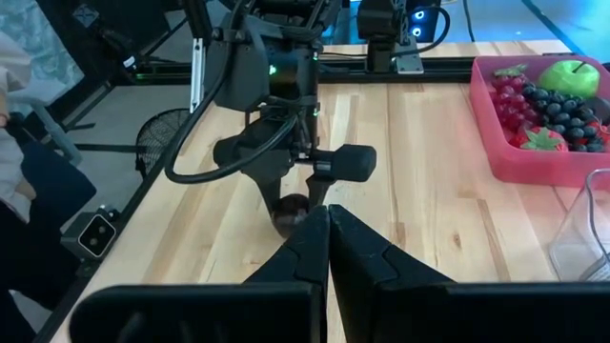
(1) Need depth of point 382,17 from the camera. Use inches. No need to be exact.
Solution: Looks like 21 inches.
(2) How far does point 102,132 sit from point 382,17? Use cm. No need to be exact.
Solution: My estimate is 220 centimeters.
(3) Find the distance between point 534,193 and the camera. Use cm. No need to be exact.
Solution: Looks like 41 centimeters.
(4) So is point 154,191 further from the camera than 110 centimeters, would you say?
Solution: Nope
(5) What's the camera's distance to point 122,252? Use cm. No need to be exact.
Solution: 41 centimeters, roughly.
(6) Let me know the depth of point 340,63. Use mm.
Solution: I'd estimate 684 millimeters.
